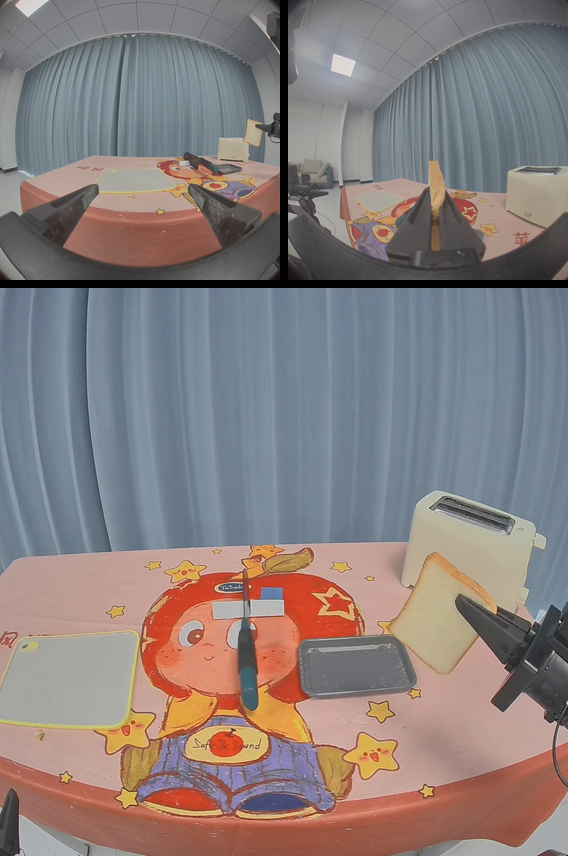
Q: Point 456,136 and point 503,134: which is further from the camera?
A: Point 456,136.
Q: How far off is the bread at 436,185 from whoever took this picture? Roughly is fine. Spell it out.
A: Three inches.
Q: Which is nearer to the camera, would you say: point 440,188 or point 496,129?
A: Point 440,188.
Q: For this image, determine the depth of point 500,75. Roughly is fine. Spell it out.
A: Thirty inches.
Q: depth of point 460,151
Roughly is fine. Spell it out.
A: Forty-two inches.
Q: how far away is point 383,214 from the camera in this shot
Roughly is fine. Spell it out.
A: Twelve inches.
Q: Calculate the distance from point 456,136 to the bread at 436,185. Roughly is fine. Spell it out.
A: Forty-four inches.
